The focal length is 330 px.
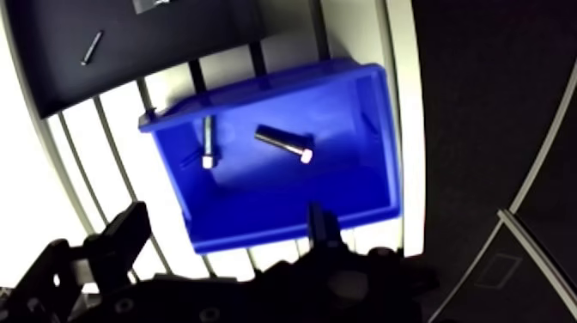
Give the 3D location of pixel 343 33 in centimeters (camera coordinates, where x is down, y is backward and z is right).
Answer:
(-10.3, -22.8, 4.3)

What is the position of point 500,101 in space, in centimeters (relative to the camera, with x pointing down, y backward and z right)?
(-27.8, -110.6, 87.2)

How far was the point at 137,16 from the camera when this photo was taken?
0.22 m

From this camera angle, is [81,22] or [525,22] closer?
[81,22]

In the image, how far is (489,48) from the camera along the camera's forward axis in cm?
100.8

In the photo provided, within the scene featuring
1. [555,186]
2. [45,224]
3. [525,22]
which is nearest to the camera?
[45,224]

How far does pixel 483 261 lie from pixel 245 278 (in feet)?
5.50

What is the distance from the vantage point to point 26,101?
24.1cm

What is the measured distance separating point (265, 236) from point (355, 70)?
0.12 m

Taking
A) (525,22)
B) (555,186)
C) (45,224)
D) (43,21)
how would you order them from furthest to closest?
(555,186), (525,22), (45,224), (43,21)

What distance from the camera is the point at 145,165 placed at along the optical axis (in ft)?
0.93

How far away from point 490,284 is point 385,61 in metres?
1.94

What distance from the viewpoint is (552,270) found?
1005 mm

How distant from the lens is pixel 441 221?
1.38 m

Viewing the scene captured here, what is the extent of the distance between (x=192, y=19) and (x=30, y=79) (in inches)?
6.33

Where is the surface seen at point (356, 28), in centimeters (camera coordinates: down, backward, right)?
(-10.6, -22.6, 5.4)

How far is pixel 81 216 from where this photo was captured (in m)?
0.31

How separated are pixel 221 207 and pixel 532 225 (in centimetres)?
176.2

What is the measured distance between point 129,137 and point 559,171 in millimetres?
1778

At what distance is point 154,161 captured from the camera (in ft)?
0.92

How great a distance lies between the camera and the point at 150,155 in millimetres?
277

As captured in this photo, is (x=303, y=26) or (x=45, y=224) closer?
(x=303, y=26)

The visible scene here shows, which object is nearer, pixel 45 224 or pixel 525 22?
pixel 45 224
